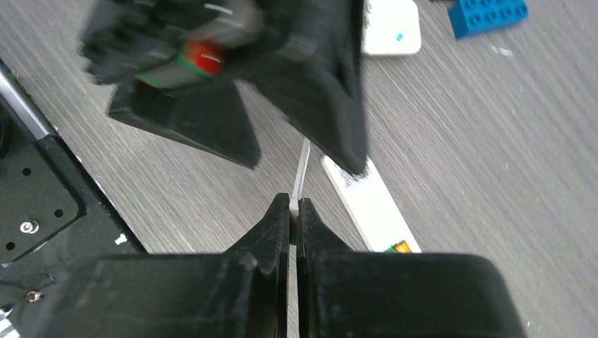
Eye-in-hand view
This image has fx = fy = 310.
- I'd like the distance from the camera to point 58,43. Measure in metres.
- approx. 0.250 meters
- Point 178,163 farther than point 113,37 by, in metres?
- approx. 0.158 meters
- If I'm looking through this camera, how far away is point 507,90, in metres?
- approx. 0.294 meters
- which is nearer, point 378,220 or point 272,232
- point 272,232
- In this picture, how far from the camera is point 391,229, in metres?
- approx. 0.250 meters
